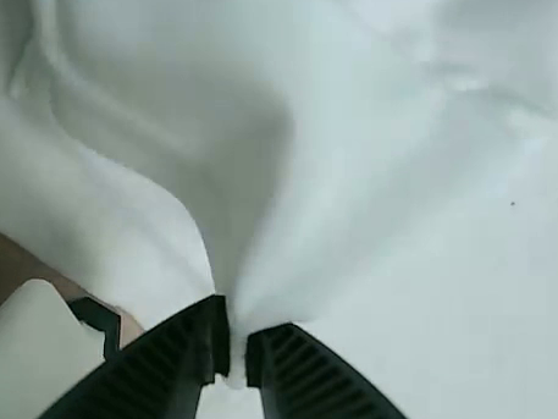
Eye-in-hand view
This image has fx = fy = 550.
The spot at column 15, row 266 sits 16.6 cm from the camera.
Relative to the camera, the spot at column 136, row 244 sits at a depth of 16.8 cm.
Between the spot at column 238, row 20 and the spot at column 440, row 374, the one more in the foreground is the spot at column 238, row 20.
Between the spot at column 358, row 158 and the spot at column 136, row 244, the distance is 7.2 cm.
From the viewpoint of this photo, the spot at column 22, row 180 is 15.8 cm away.
